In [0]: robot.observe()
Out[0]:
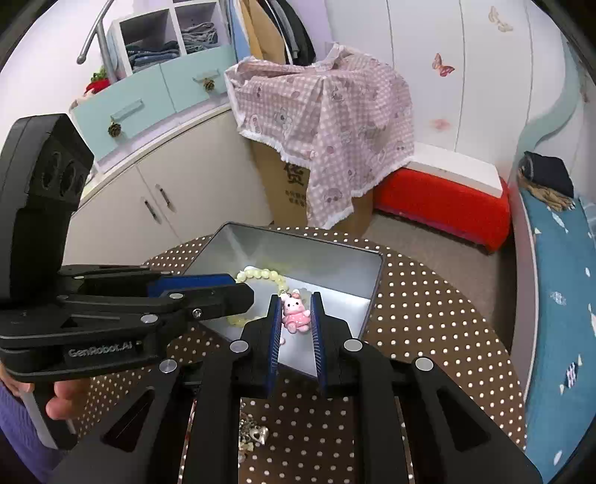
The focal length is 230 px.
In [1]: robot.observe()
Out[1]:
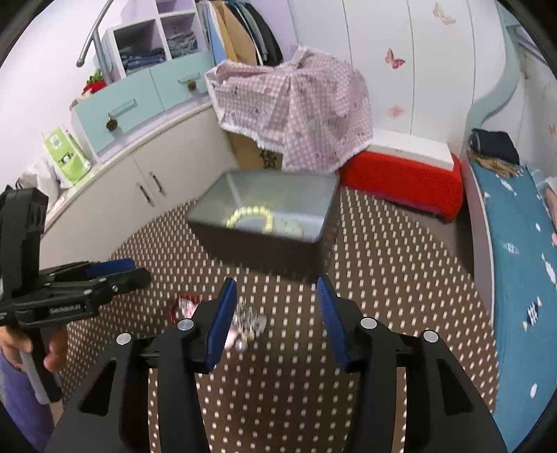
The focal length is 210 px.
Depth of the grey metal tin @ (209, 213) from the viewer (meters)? 0.226
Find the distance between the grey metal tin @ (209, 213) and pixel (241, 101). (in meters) 0.795
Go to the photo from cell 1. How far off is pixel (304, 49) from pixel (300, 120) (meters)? 0.747
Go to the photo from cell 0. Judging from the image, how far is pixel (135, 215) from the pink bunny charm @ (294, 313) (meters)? 0.788
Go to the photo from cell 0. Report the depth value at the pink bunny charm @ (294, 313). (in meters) 0.126
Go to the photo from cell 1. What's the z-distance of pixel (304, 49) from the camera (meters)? 0.949
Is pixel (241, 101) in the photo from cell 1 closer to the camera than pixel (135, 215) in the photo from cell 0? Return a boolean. False
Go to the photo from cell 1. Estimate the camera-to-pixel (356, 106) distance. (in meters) 0.962
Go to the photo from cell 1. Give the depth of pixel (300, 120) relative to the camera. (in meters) 0.705
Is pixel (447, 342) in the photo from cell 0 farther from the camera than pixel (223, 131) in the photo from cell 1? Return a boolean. False
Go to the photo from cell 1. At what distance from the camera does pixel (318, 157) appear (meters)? 0.840
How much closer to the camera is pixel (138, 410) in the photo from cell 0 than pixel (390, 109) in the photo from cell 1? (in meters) 1.023
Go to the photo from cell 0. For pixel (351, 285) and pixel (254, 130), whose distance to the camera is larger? pixel (254, 130)
